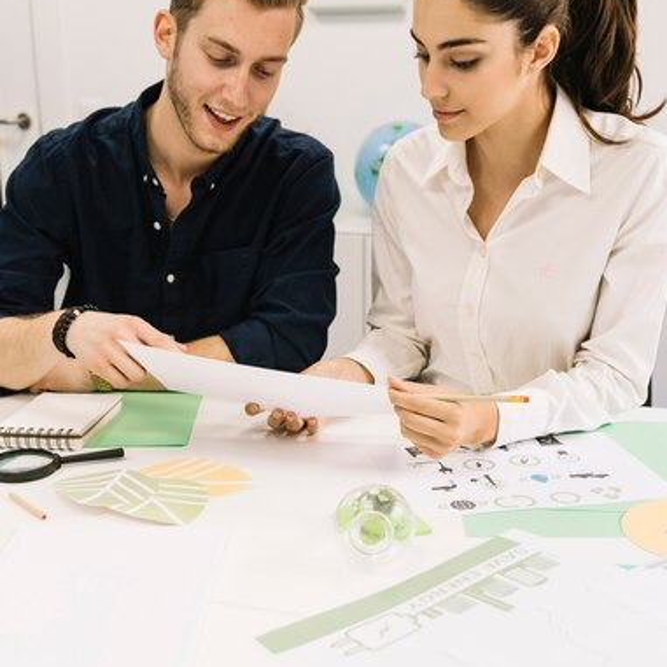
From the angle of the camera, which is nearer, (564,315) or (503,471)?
(503,471)

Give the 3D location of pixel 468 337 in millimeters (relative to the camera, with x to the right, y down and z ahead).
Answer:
(218, 6, 1586)

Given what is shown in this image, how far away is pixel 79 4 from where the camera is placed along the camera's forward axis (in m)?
3.15

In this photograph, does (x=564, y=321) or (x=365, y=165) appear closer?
(x=564, y=321)

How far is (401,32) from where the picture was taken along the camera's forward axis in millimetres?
2811

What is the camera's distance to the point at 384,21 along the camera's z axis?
9.27 ft

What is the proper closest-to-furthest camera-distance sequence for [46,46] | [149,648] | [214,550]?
[149,648]
[214,550]
[46,46]

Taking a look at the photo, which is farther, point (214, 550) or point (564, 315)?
point (564, 315)

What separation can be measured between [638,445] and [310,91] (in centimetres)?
195

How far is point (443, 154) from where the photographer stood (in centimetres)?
161

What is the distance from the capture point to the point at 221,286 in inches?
68.0

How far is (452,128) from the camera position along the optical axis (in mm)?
1478

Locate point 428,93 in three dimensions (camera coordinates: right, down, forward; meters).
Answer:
(0.14, -0.36, 1.48)

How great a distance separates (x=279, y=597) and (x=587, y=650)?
29 cm

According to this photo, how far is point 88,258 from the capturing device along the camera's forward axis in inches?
66.8

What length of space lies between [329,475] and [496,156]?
0.68m

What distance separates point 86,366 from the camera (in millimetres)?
1375

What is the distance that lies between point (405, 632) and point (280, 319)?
88 cm

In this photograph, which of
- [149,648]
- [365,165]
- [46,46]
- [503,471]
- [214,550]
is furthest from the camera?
[46,46]

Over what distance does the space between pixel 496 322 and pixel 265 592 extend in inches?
30.2

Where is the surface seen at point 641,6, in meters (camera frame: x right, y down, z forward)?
(0.82, -0.87, 2.61)

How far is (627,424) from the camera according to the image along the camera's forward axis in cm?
135

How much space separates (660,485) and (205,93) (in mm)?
906
